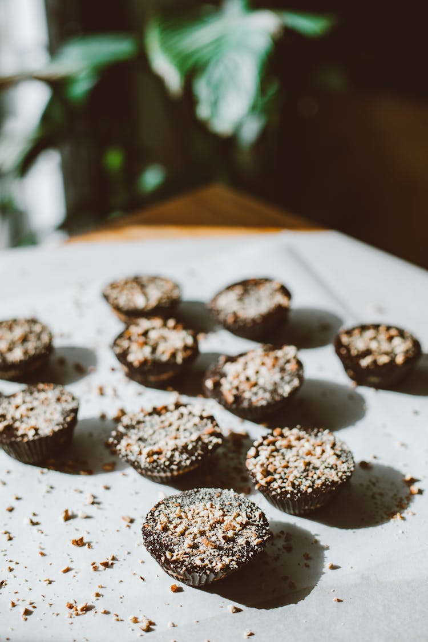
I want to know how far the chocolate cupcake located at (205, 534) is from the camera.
Depth: 38.1 centimetres.

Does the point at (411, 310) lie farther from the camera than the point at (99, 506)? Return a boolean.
True

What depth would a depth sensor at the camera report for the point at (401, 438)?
It's 43.5 centimetres away.

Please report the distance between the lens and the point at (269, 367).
It's about 46.5 centimetres away.

